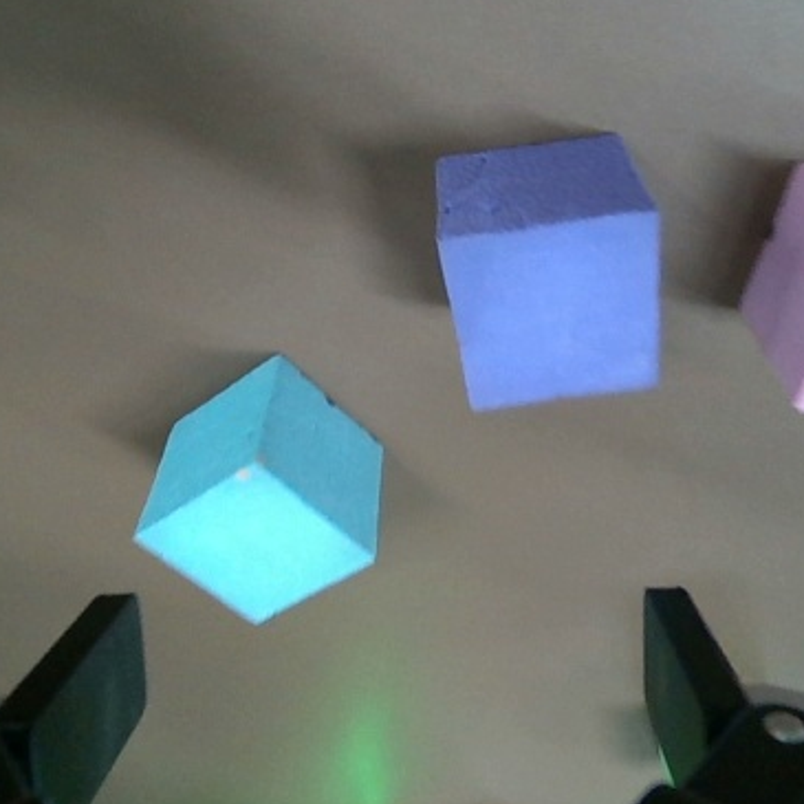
Would the light blue block at (263,501) have to move leftward in the picture to reach its centre?
no
If the light blue block at (263,501) were pushed to the left in the image, would it end up nearer the photo's centre?
no
